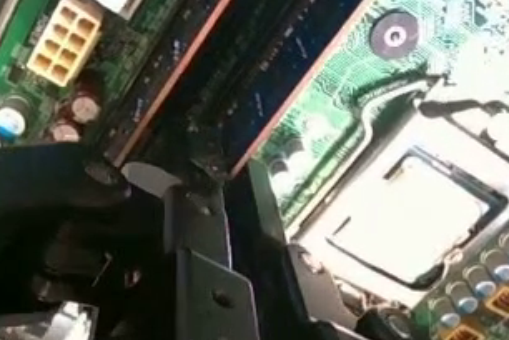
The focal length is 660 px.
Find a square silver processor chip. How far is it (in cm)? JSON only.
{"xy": [433, 190], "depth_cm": 17.8}
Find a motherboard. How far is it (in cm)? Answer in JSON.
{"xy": [436, 132], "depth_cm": 16.9}
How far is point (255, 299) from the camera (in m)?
0.120
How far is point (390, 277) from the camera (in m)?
0.194
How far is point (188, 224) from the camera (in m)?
0.116
